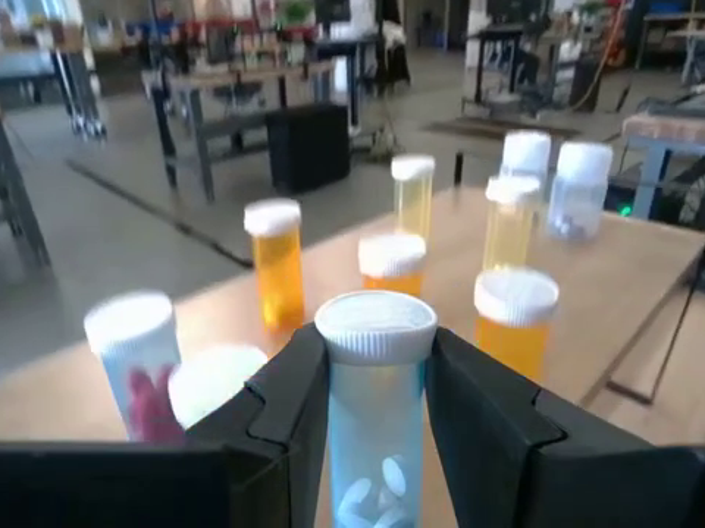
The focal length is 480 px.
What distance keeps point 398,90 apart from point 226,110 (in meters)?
2.590

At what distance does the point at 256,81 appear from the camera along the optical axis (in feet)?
11.459

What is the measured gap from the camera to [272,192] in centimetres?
356.2

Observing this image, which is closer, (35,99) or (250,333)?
(250,333)

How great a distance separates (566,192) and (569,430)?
30.5 cm

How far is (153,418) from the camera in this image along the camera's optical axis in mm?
162

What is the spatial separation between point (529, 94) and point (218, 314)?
5.559 meters

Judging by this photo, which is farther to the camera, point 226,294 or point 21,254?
point 21,254

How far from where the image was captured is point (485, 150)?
4018 millimetres

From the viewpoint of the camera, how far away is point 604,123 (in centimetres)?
453.3

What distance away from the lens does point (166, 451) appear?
3.4 centimetres

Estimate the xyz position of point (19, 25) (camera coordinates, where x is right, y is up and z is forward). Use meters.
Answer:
(-3.320, 2.382, 4.633)

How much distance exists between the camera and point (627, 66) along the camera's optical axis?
18.307ft

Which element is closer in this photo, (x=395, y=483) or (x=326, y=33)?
(x=395, y=483)

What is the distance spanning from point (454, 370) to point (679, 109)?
1745 millimetres

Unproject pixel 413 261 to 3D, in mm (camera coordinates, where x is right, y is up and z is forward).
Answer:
(24, 1, 186)

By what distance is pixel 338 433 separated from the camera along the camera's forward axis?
0.336 feet

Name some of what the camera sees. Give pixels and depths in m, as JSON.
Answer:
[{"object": "pale blue bottle", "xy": [373, 418], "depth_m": 0.098}, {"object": "held bottle", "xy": [392, 267], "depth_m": 0.184}]
